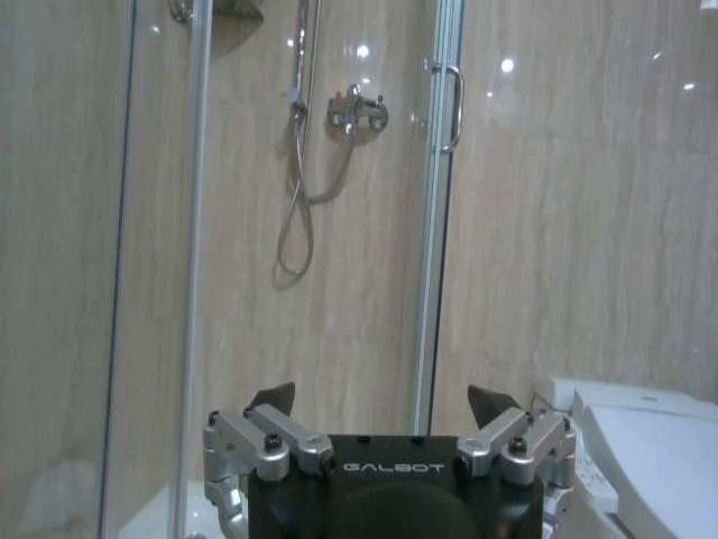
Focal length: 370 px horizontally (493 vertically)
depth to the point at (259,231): 1.24 m
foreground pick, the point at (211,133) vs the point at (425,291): the point at (425,291)
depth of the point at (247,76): 1.25 m
